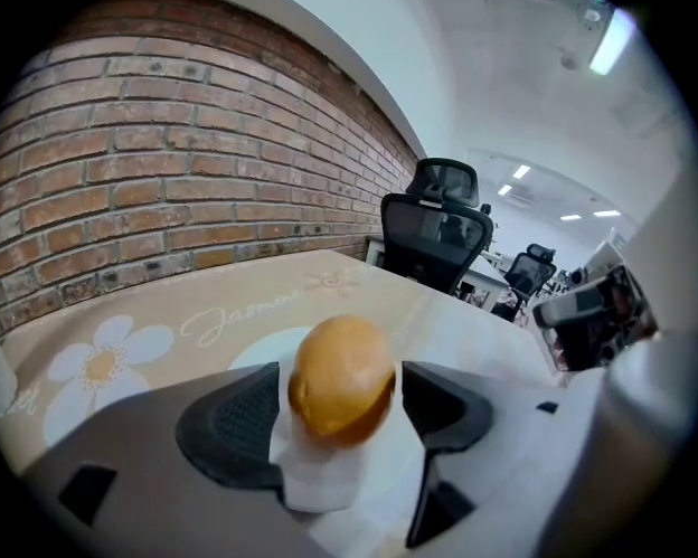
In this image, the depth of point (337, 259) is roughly 45.9 centimeters.
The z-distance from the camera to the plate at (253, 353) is 13.7 centimeters.
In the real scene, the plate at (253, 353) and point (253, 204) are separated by 45.1 centimeters, point to point.
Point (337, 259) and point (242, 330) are 32.5 centimeters apart.
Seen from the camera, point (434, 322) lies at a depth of 25.3 centimeters.
